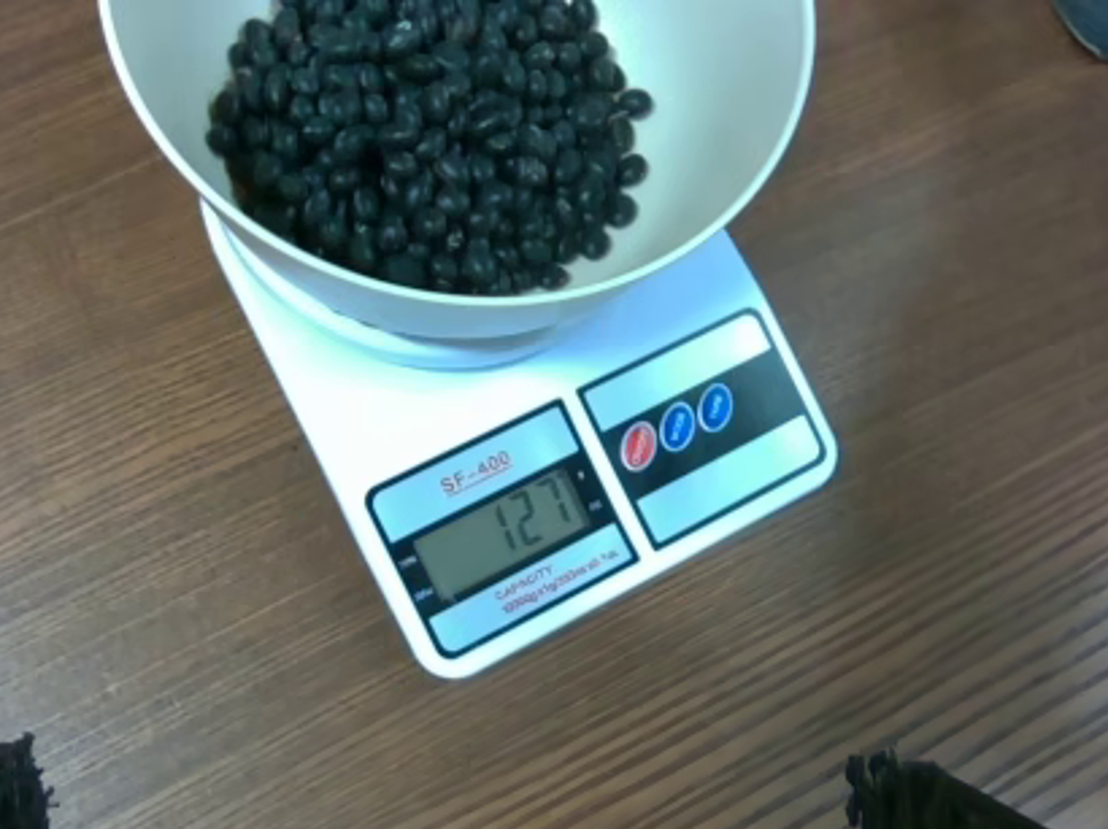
Horizontal direction for moving the display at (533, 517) to the bowl at (714, 52)? (left/right)

right

If the white kitchen scale at (544, 463) stays put, which way does the bowl at (714, 52) go to reach it, right or left?

left

To place the display at the bowl at (714, 52), would a person move it down or up in the picture?

up

